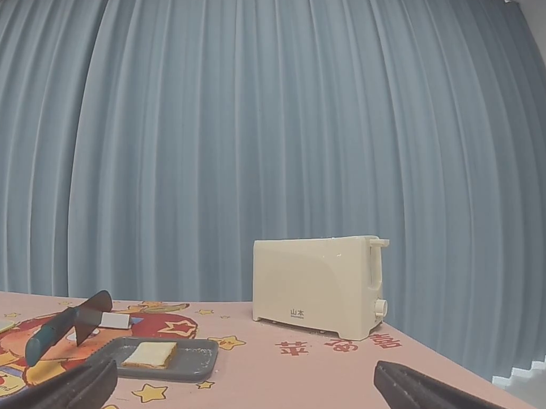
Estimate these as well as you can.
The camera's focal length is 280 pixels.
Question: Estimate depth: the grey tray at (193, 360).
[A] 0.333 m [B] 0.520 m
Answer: A

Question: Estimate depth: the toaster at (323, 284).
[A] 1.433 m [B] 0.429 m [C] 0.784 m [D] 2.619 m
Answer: B

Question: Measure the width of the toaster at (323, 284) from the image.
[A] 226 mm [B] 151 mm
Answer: B

